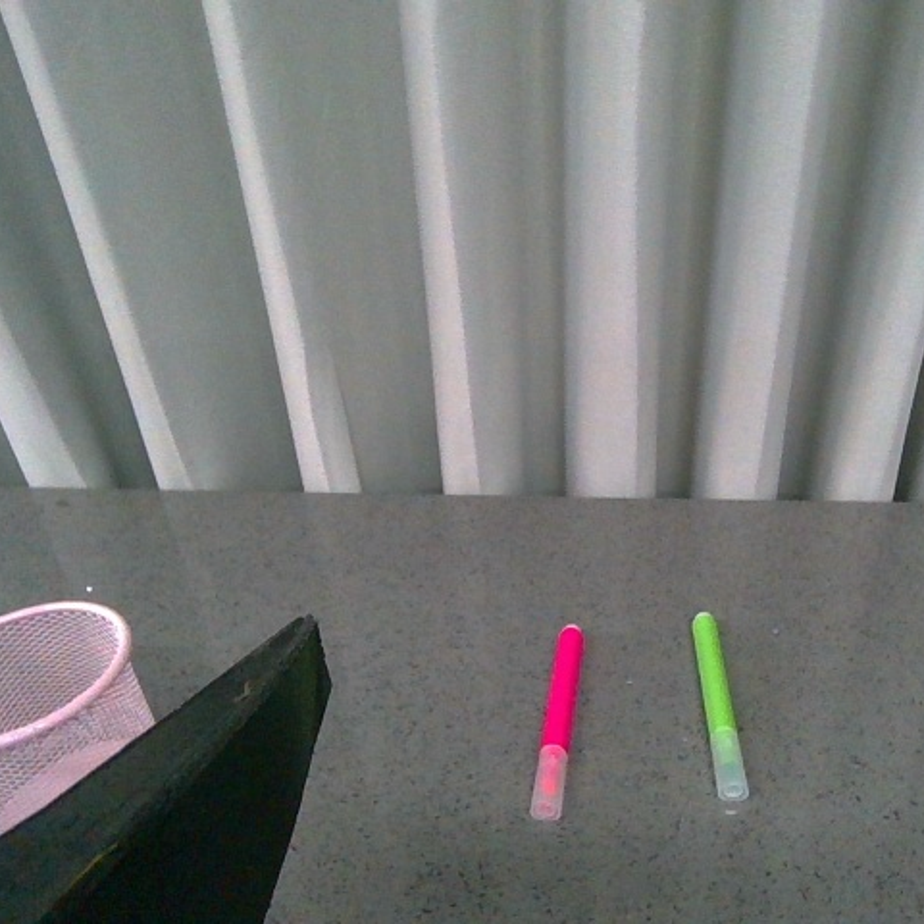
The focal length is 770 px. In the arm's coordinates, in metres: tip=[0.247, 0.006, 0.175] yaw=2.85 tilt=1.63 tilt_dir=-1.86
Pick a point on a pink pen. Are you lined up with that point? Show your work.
Pink pen: at (555, 717)
Going straight down, the gripper lands: below the picture
Error right in the picture ≈ -0.022 m
Error up in the picture ≈ 0.237 m
Picture right, in the arm's axes = (cos(yaw), sin(yaw)) = (cos(2.85), sin(2.85)) = (-0.958, 0.287)
Picture up, in the arm's axes = (-sin(yaw), cos(yaw)) = (-0.287, -0.958)
Move = error right · picture right + error up · picture up = -0.022 · (-0.958, 0.287) + 0.237 · (-0.287, -0.958) = (-0.047, -0.233) m
Target = tip + move = (0.247, 0.006) + (-0.047, -0.233) = (0.200, -0.227) m
Length of the move = √((-0.047)² + (-0.233)²) = 0.238 m
Lined up (within 0.02 m)? 0.238 ≥ 0.02, so no
